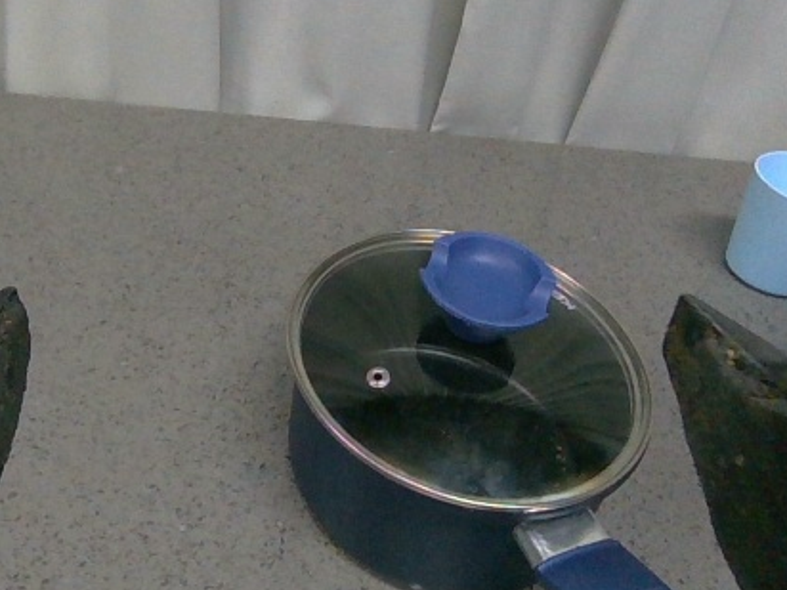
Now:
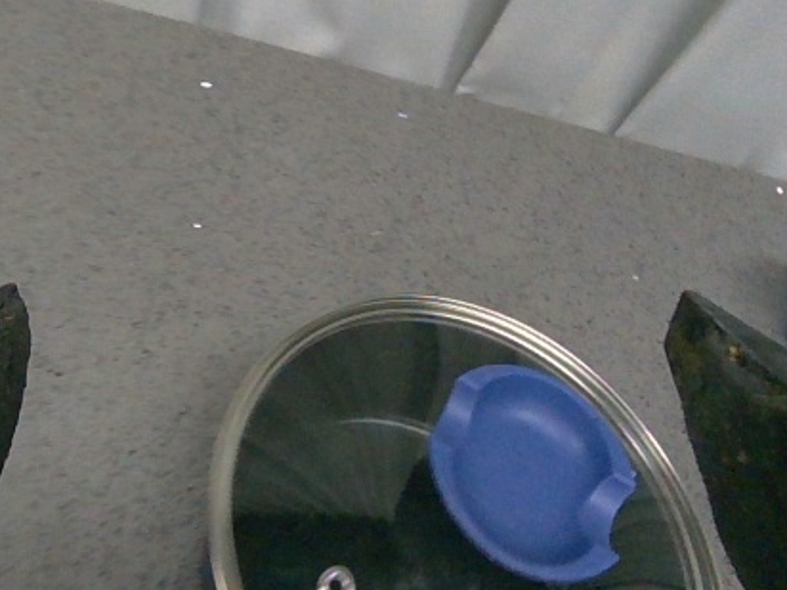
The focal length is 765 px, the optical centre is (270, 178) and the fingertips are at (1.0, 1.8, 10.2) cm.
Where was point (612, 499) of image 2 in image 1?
[544, 291]
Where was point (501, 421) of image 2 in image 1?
[468, 262]
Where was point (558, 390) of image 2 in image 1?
[501, 241]
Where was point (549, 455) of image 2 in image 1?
[501, 277]
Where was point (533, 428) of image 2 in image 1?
[489, 265]
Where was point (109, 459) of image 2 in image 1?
[209, 396]
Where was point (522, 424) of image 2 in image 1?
[482, 264]
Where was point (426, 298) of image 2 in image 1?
[417, 232]
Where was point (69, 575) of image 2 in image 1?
[194, 467]
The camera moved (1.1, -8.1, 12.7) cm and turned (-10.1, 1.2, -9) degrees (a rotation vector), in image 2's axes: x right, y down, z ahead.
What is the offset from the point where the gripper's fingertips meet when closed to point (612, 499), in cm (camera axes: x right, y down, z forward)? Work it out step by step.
Same point in image 1: (544, 291)
Lens distortion: small
Without the rotation = (544, 291) rotated by (10.1, -1.2, 9) degrees = (512, 195)
Parallax in y = 195 - 499 = -304 px
Pixels from centre = 195 - 178 = 17 px
Depth = (focal length × move down - pixels from centre × move ahead) / parallax = (765 × (-8.1) - 17 × 12.7) / (-304) = (-6196.5 - 215.9) / (-304) = -6412.4 / (-304) = 21.1 cm
Right of the camera = (x - centre x) × depth / focal length = (612 - 270) × 21.1 / 765 = 9.4 cm
Down from the camera = (y - centre y) × depth / focal length = (499 - 178) × 21.1 / 765 = 8.9 cm
From the fingertips = (right, down, depth) - fingertips = (9.4, 8.9, 21.1) - (1.0, 1.8, 10.2) = (8.4, 7.1, 10.9) cm
Between the fingers? no
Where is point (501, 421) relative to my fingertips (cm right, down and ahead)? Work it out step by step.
Same point in image 1: (468, 262)
Lens distortion: small
Without the rotation = (468, 262) rotated by (10.1, -1.2, 9) degrees = (445, 156)
Parallax in y = 156 - 421 = -265 px
Pixels from centre = 156 - 178 = -22 px
Depth = (focal length × move down - pixels from centre × move ahead) / parallax = (765 × (-8.1) - (-22) × 12.7) / (-265) = (-6196.5 - (-279.4)) / (-265) = -5917.1 / (-265) = 22.3 cm
Right of the camera = (x - centre x) × depth / focal length = (501 - 270) × 22.3 / 765 = 6.7 cm
Down from the camera = (y - centre y) × depth / focal length = (421 - 178) × 22.3 / 765 = 7.1 cm
From the fingertips = (right, down, depth) - fingertips = (6.7, 7.1, 22.3) - (1.0, 1.8, 10.2) = (5.7, 5.3, 12.1) cm
Between the fingers? no
